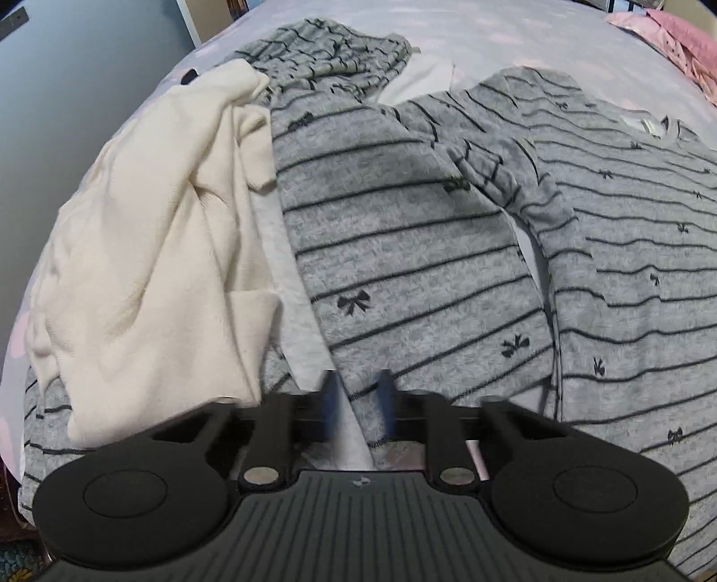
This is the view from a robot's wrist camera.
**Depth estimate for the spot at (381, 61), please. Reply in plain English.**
It's about 29.7 cm away.

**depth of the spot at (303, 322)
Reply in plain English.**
Around 17.2 cm.

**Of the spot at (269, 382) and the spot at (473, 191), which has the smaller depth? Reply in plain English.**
The spot at (269, 382) is closer to the camera.

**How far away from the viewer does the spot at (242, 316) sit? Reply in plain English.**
About 14.7 cm from the camera.

